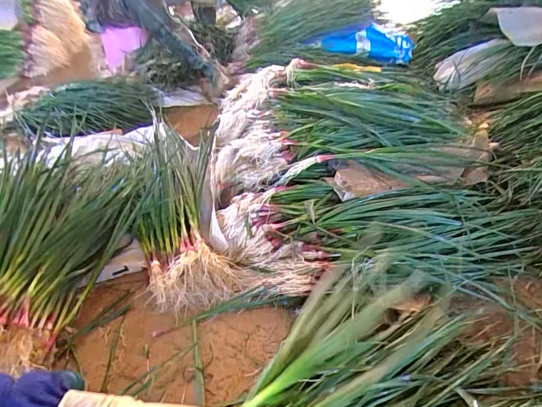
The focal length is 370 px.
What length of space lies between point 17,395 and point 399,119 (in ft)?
2.709

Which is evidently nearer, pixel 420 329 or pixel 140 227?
pixel 420 329

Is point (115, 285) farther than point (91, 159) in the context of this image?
No

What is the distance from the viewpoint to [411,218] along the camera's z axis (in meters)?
0.714

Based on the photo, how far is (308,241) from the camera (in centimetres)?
71.8

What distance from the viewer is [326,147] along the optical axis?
824mm

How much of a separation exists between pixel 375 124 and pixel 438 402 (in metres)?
0.587

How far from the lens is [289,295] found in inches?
26.87

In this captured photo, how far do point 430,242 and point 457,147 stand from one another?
317 mm

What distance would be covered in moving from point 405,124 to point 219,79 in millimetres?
866

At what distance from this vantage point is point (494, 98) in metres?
1.078

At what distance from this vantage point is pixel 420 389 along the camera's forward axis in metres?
0.503

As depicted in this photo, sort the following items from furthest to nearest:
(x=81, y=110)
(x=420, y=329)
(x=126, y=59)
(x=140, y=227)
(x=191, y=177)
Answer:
(x=126, y=59) > (x=81, y=110) > (x=191, y=177) > (x=140, y=227) > (x=420, y=329)

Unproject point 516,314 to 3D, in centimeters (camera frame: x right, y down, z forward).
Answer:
(42.8, 19.3, 61.0)

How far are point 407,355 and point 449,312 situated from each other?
12.4cm

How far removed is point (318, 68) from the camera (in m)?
1.050

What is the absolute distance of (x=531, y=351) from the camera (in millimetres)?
557

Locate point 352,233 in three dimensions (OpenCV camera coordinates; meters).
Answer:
(0.160, 0.059, 0.711)

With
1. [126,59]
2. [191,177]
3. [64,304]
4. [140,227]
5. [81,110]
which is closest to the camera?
[64,304]

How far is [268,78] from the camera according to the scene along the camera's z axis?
1015 mm

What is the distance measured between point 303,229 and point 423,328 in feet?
0.923

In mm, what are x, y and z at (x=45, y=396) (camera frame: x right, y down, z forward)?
(-191, 165, 331)

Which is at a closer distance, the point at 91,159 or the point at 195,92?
the point at 91,159
